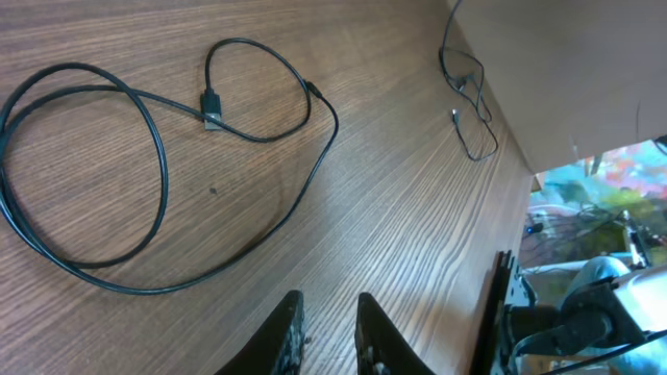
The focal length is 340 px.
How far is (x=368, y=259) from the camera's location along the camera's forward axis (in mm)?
354

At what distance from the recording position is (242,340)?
241 mm

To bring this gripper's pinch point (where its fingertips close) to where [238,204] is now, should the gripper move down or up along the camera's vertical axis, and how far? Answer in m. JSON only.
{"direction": "up", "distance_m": 0.021}

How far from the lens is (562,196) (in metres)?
2.222

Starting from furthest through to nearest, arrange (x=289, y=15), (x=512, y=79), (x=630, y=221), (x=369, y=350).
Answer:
1. (x=630, y=221)
2. (x=512, y=79)
3. (x=289, y=15)
4. (x=369, y=350)

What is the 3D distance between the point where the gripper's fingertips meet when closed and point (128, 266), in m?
0.168

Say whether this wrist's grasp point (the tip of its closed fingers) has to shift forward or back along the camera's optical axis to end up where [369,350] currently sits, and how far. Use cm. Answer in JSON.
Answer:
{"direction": "back", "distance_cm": 2.9}

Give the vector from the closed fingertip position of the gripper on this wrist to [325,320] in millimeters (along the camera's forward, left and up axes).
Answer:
(200, 6, -82)

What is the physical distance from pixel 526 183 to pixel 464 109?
0.290 metres

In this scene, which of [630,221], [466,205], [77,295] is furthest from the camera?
[630,221]

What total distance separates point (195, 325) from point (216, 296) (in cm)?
2.3

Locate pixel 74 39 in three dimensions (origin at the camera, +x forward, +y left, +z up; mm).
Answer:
(221, 172, 99)

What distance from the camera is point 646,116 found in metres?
0.704

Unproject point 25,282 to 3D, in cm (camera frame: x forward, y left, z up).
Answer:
(17.3, 15.9, -4.9)

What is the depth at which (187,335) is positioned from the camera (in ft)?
0.713

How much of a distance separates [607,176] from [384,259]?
7.592 feet

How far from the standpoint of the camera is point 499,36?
2.551ft

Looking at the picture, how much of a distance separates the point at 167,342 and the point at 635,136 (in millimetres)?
947

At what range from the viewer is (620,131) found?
73.9 cm

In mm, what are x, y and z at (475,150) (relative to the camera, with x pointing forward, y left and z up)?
(644, -271, 73)

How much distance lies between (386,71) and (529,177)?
0.566m

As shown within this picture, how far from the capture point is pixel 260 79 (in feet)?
1.057

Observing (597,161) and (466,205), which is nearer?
(466,205)

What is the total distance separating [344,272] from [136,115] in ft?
0.718

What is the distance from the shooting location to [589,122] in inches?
29.91

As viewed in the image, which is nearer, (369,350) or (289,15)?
(369,350)

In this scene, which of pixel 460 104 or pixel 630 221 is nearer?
pixel 460 104
